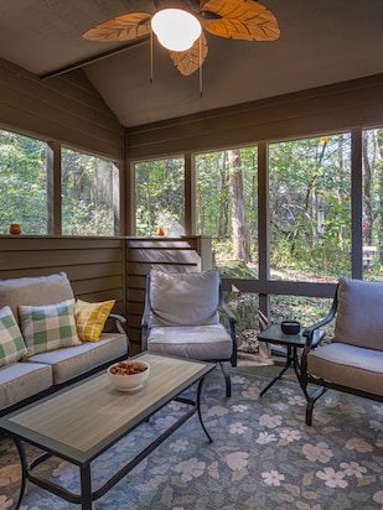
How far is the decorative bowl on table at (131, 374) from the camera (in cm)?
179.4
